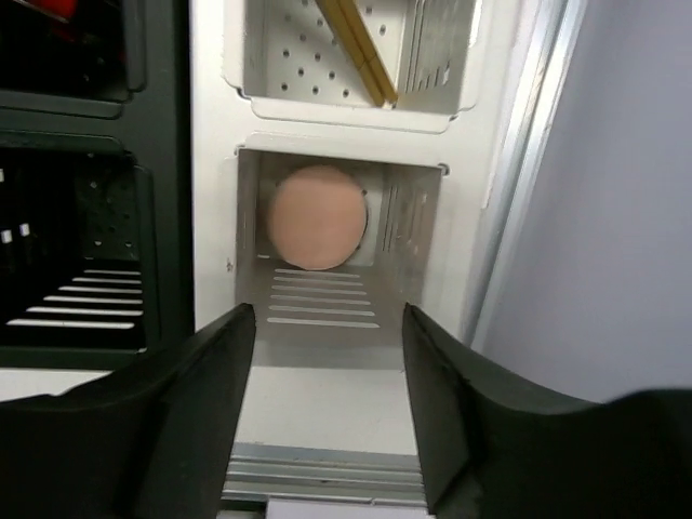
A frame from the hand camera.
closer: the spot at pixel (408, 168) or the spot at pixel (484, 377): The spot at pixel (484, 377).
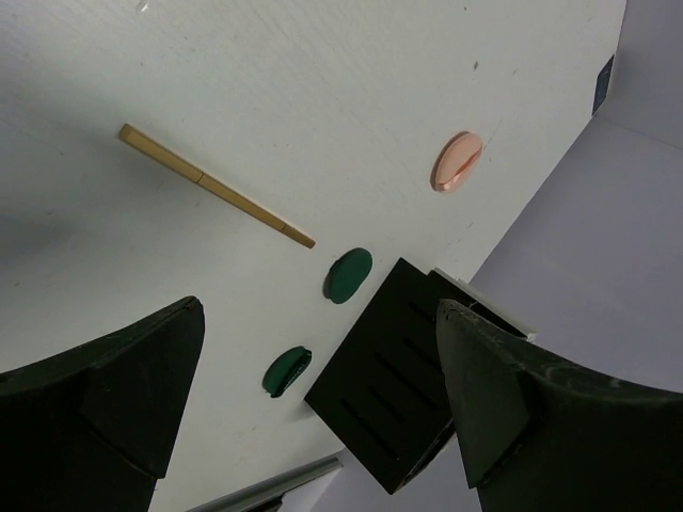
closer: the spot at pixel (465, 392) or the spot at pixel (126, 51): The spot at pixel (465, 392).
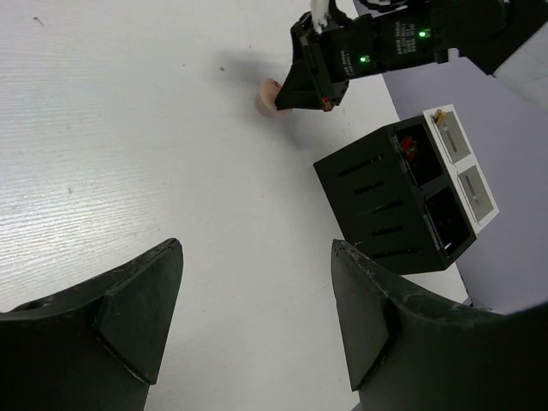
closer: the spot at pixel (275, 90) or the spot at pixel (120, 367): The spot at pixel (120, 367).
